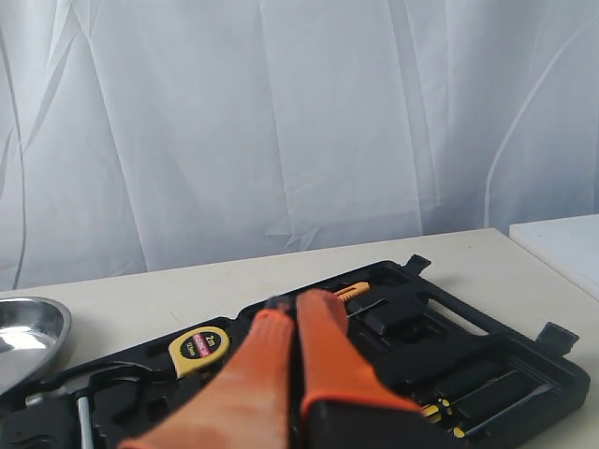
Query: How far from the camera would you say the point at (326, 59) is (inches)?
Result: The point at (326, 59) sits 27.7 inches from the camera.
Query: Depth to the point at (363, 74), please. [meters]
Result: The camera sees the point at (363, 74) at a depth of 0.718 meters.
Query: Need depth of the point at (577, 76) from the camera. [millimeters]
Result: The z-distance from the camera to the point at (577, 76) is 748 millimeters.
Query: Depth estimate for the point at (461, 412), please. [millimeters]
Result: From the viewpoint of this photo, the point at (461, 412) is 358 millimeters away.
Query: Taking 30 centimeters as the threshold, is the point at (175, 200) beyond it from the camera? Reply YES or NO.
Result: YES
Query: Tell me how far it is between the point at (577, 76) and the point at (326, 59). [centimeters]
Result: The 3D distance between the point at (577, 76) and the point at (326, 59) comes to 40.9 centimeters.
